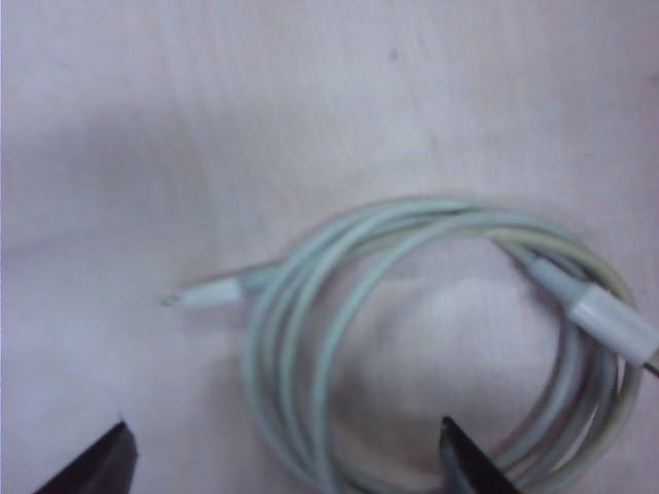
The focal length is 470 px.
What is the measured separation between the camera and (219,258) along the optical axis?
0.121m

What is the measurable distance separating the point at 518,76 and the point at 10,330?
0.146 m

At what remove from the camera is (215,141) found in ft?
0.396

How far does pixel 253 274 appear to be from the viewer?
0.392 feet

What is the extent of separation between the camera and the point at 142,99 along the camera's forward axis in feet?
0.400

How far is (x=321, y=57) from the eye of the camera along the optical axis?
119 millimetres

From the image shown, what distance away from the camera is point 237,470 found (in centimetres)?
12.1

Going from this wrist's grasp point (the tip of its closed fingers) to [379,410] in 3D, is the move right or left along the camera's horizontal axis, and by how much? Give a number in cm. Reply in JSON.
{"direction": "right", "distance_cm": 2.0}

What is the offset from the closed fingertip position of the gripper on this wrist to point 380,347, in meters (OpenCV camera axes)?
(0.020, -0.012, 0.022)

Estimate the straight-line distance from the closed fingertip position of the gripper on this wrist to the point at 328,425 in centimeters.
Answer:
2.5

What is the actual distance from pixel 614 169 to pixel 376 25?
0.068 meters

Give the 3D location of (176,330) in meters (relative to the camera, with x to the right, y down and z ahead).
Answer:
(-0.041, 0.022, 0.122)

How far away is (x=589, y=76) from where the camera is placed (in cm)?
11.4

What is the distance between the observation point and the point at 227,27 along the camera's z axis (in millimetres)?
120

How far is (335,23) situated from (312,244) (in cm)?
5.6

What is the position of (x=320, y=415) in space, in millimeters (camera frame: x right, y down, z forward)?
(-4, 41, 112)

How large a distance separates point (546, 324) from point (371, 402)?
47 millimetres

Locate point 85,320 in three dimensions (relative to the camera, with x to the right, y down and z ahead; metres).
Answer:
(-0.065, 0.020, 0.123)

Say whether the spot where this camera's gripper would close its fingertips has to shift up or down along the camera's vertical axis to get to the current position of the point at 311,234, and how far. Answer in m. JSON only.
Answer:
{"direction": "up", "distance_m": 0.040}

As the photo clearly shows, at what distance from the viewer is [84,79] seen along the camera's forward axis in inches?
4.85

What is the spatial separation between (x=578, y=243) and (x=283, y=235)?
0.071m

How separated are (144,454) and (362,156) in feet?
0.313
